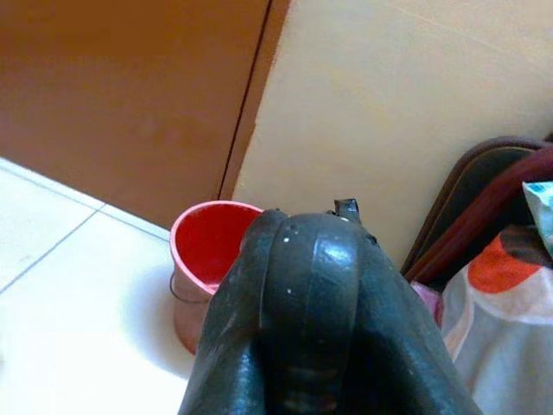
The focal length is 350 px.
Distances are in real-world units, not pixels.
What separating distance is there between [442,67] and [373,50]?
0.124 meters

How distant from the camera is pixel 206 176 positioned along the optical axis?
87.5 centimetres

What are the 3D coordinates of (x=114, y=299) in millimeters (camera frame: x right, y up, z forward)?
(-379, -227, 815)

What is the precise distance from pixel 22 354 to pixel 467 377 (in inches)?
31.07

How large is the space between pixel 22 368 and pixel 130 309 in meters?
0.215

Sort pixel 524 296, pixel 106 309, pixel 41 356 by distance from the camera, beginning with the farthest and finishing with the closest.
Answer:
1. pixel 106 309
2. pixel 41 356
3. pixel 524 296

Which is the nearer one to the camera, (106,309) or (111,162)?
(106,309)

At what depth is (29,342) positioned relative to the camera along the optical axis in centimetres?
70.3

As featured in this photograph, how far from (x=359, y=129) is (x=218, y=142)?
32.2 cm

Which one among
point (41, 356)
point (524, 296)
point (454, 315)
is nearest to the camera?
point (524, 296)

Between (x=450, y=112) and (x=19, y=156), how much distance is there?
3.660ft

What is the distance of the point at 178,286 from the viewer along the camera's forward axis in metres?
0.681

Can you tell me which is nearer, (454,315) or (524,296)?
(524,296)

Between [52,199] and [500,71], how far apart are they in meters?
1.092

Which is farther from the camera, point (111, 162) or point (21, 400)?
point (111, 162)

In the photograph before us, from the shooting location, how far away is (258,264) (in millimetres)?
66

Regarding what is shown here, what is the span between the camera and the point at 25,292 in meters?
0.773

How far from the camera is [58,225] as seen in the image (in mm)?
915

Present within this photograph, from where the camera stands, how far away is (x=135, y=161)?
0.902m

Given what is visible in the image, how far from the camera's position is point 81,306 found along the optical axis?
78.4 cm

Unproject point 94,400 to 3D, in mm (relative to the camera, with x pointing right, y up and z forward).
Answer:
(-345, -374, 660)

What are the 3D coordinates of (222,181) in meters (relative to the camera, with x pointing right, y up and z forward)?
(-0.136, 0.050, 0.872)

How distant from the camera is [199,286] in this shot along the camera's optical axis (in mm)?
608
